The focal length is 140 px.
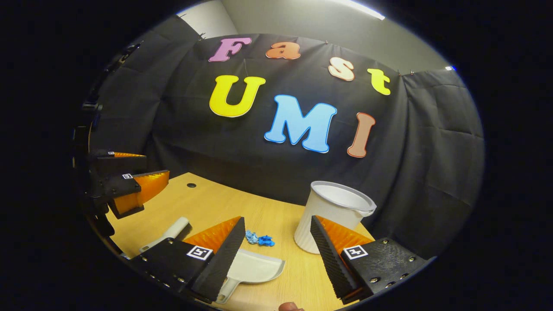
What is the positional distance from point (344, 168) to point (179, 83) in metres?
1.319

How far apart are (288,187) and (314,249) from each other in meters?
0.469

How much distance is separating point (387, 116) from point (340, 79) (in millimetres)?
468

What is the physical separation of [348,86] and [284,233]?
1.057 meters

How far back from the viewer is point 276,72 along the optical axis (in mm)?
753

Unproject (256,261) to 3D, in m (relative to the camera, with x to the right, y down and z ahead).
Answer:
(-0.057, 0.319, 0.276)

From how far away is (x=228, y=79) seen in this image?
0.731 m

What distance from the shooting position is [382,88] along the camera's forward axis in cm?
71.9

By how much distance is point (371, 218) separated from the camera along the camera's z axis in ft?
2.669

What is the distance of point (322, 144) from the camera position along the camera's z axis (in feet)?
2.538

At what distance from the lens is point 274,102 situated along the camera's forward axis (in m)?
0.760

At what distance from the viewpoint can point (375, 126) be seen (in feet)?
2.499

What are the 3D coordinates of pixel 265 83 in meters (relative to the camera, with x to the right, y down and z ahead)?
(-0.075, -0.536, 0.748)

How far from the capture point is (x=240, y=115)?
749mm

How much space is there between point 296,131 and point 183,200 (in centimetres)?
68.9

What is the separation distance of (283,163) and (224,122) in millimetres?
436

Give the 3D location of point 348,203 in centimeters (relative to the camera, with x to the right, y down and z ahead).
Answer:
(23.8, 16.8, 39.6)

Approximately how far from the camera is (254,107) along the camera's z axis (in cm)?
74.5
